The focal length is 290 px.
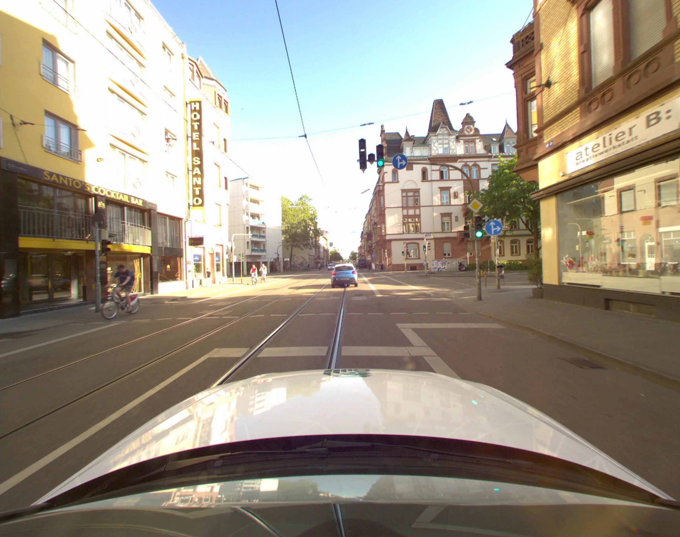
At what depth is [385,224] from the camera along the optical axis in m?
44.8

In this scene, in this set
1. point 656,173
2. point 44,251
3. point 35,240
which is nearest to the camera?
point 656,173

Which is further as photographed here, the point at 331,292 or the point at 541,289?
the point at 331,292

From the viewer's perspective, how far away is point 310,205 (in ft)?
234

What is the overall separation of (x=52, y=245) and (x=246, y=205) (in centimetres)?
4489

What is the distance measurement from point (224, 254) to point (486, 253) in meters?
36.5

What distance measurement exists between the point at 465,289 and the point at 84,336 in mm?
15274

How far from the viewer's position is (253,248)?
57.1 metres

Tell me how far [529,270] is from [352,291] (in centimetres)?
821

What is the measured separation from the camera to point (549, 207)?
28.6ft

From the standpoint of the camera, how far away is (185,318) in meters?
9.05

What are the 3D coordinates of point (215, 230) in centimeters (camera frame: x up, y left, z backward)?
(325, 1080, -2477)

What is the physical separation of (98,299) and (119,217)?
14.6ft

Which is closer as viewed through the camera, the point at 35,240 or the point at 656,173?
the point at 656,173

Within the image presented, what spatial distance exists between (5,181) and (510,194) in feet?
120

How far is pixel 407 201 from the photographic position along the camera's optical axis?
43.3 meters

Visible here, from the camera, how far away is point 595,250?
776 centimetres

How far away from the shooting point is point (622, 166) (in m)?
6.18

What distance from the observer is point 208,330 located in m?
7.16

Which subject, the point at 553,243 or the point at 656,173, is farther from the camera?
the point at 553,243

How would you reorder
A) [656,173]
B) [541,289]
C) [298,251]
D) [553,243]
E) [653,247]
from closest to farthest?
[653,247], [656,173], [553,243], [541,289], [298,251]

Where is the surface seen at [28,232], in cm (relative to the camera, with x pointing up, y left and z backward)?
(130, 1121, -1037)

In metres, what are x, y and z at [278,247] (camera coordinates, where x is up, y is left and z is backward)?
(4.79, 13.63, -63.93)
